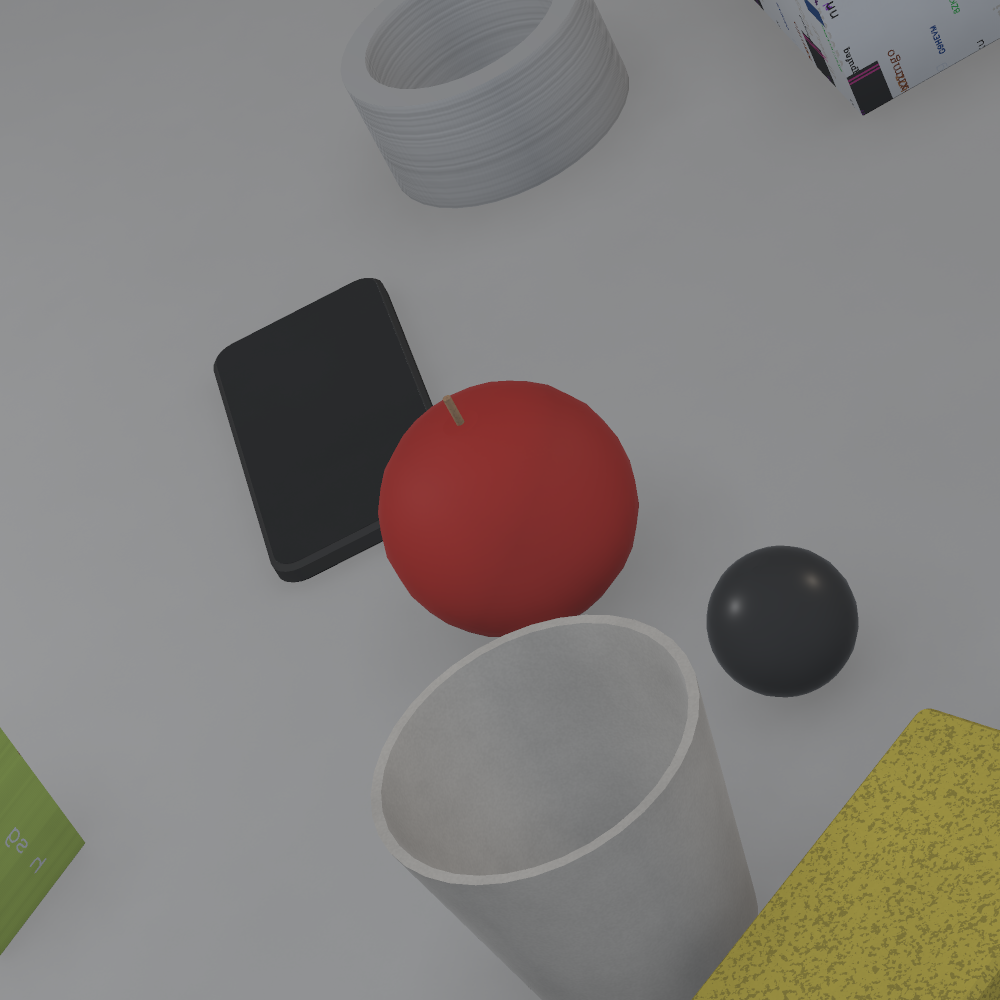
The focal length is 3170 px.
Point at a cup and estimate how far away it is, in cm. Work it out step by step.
Pixel: (554, 784)
Edges: (406, 868), (724, 781)
Apparent size = sqrt((724 - 406)**2 + (868 - 781)**2) = 330 px
Real size ~ 8.5 cm
Distance from the camera = focal length * real size / apparent size = 3170 * 8.5 / 330 = 81.7 cm
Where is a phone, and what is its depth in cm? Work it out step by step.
Pixel: (321, 422)
Edges: (242, 465), (426, 392)
Apparent size = sqrt((426 - 242)**2 + (465 - 392)**2) = 198 px
Real size ~ 6.9 cm
Distance from the camera = focal length * real size / apparent size = 3170 * 6.9 / 198 = 110.5 cm
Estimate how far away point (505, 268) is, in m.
1.12
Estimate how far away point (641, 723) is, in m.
0.85
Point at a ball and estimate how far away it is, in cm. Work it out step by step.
Pixel: (782, 621)
Edges: (706, 621), (857, 621)
Apparent size = 857 - 706 = 151 px
Real size ~ 4.2 cm
Distance from the camera = focal length * real size / apparent size = 3170 * 4.2 / 151 = 88.2 cm
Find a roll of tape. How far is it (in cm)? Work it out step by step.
Pixel: (487, 109)
Edges: (355, 104), (624, 104)
Apparent size = 624 - 355 = 269 px
Real size ~ 9.9 cm
Distance from the camera = focal length * real size / apparent size = 3170 * 9.9 / 269 = 116.7 cm
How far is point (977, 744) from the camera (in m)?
0.82
